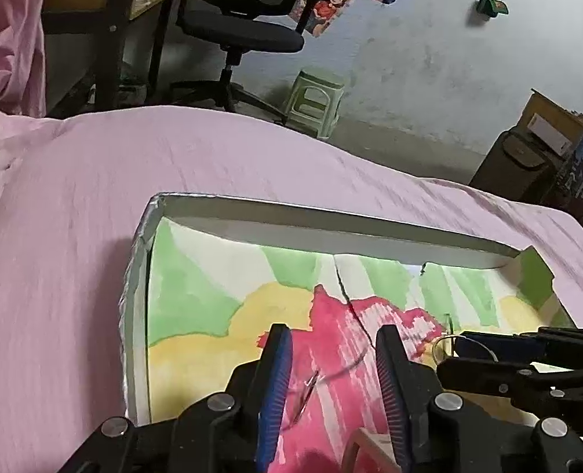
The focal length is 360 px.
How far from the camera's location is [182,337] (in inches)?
6.35

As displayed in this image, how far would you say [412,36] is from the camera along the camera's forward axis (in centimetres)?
182.4

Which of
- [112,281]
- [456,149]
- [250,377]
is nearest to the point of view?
[250,377]

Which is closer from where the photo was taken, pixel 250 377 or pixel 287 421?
pixel 250 377

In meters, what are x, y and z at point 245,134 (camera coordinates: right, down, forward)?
(-0.051, -0.109, 0.371)

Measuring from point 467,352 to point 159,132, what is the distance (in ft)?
1.079

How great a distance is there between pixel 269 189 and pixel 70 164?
175 millimetres

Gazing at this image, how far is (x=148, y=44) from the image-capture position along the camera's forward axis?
5.085 ft

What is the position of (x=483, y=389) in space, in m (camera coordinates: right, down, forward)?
(0.092, 0.075, 0.144)

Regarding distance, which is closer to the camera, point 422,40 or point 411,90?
point 422,40

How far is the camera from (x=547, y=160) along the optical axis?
1214 mm

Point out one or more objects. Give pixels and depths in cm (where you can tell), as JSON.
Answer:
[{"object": "pink bedsheet", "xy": [21, 276]}, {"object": "shallow tray", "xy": [140, 305], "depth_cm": 15.2}]

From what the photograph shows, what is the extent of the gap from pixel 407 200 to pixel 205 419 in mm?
364

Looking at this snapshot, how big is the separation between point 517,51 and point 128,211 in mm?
2759

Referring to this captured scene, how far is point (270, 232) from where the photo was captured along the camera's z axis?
22.5 cm

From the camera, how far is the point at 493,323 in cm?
26.1

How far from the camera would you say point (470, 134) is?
239.2 centimetres

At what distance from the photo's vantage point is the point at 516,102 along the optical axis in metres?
2.243
